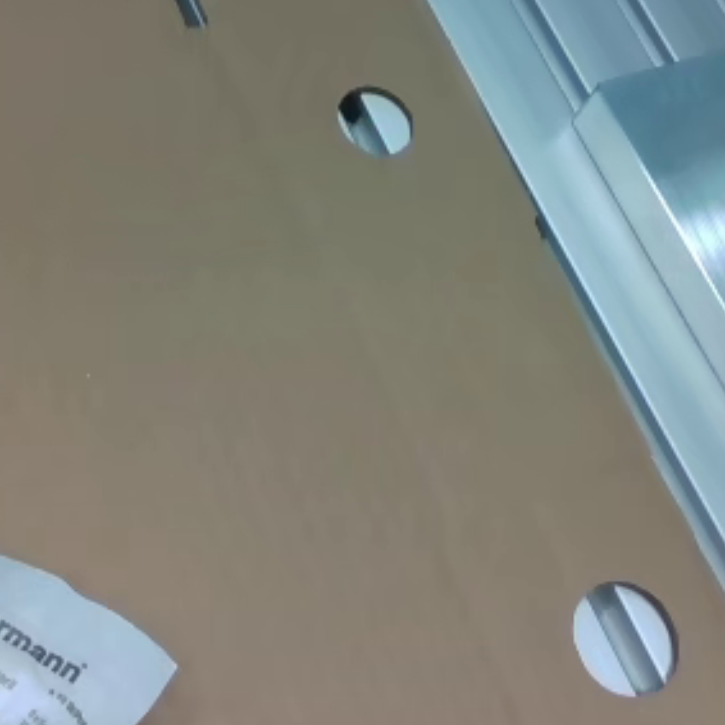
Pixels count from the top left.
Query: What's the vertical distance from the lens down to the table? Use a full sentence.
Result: The camera is 15.5in above the table.
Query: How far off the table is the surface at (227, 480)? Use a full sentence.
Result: The surface at (227, 480) is 0.0in above the table.
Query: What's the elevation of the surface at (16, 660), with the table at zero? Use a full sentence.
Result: Relative to the table, the height of the surface at (16, 660) is 1.2in.
